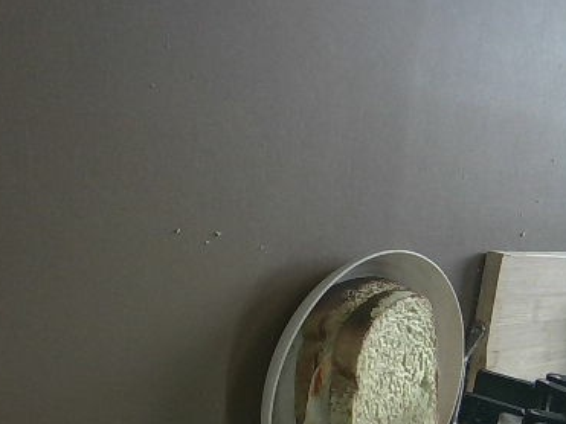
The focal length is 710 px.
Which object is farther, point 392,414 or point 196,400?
point 392,414

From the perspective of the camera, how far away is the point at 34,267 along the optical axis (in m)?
0.340

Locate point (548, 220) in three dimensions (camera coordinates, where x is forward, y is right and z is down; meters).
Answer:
(0.663, 0.246, 0.008)

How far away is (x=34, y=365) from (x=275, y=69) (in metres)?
0.213

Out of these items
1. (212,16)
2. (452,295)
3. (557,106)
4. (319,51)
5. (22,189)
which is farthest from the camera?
(557,106)

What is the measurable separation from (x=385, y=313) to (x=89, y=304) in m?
0.187

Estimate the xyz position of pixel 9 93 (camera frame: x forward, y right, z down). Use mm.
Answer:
(323, -123, -53)

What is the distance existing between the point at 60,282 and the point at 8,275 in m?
0.026

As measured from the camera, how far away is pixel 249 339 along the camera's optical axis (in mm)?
436

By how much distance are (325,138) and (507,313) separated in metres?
0.261

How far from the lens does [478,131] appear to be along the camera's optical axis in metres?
0.569

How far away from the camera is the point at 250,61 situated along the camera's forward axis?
41.1cm

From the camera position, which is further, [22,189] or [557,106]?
[557,106]

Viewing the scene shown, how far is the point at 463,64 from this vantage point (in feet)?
1.782

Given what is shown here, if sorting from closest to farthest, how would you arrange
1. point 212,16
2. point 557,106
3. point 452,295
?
point 212,16 < point 452,295 < point 557,106

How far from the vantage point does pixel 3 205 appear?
326 millimetres

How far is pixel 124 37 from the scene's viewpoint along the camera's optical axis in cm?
35.7

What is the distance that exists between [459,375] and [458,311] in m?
0.055

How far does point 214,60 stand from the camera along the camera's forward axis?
39.4 centimetres

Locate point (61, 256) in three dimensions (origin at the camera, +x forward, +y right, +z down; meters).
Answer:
(0.348, -0.109, 0.022)

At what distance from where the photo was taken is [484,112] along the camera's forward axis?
0.570m

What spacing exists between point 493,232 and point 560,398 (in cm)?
15.9

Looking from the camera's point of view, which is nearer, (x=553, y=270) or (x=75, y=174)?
(x=75, y=174)
